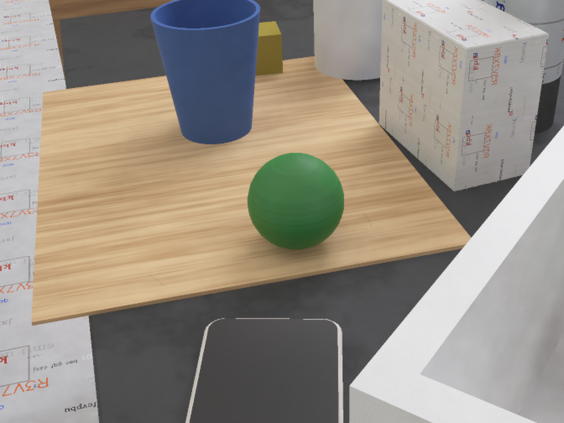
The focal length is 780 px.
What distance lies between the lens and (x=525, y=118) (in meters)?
0.505

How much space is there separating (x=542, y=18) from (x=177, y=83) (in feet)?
0.844

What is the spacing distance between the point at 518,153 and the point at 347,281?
16.3 cm

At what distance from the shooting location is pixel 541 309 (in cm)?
32.5

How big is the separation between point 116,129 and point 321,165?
0.765 ft

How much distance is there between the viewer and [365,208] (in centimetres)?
49.8

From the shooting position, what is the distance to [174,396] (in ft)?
1.209

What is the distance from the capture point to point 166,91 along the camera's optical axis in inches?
26.47

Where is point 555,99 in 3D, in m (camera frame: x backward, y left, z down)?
(-0.577, -0.202, -0.083)

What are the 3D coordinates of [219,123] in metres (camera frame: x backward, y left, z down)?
(-0.572, 0.046, -0.065)

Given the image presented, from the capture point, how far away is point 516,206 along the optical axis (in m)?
0.276

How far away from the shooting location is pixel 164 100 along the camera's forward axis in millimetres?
656

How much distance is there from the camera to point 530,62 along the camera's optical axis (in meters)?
0.484

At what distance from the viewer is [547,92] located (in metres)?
0.565

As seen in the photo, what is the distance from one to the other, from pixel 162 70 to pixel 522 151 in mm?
351

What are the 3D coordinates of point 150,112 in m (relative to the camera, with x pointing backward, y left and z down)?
(-0.636, 0.108, -0.081)

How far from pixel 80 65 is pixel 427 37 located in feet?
1.229

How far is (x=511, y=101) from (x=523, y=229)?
251 millimetres
